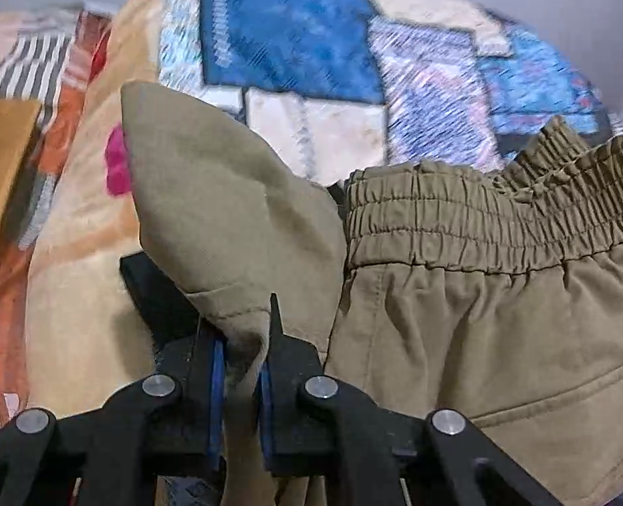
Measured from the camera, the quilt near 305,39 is 0.410 metres away.
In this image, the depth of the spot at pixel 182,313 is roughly 0.273 metres.
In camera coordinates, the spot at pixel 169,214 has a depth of 0.109 metres.
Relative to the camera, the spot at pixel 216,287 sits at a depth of 0.106 metres.
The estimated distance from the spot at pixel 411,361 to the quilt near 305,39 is 0.372 metres.
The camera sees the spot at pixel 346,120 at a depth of 0.419 metres.
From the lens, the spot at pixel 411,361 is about 0.167 metres away.
